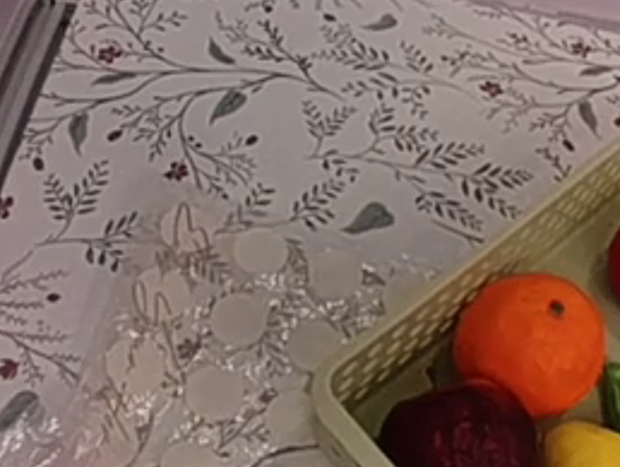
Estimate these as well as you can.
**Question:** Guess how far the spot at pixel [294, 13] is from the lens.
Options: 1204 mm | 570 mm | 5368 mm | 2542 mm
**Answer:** 570 mm

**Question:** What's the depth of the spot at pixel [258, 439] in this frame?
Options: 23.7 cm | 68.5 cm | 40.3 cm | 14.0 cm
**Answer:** 40.3 cm

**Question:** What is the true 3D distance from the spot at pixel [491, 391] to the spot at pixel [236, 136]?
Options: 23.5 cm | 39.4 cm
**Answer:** 23.5 cm

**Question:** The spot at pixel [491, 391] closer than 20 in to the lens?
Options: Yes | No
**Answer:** Yes

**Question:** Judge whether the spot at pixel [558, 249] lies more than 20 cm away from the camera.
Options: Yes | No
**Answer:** Yes

